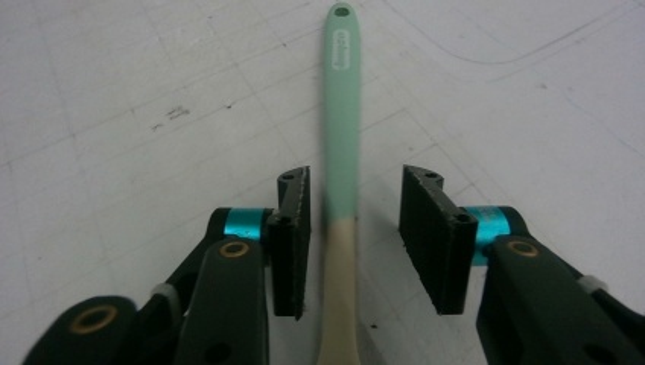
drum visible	no
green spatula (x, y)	<341, 114>
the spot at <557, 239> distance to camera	11 centimetres
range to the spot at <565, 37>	15 centimetres
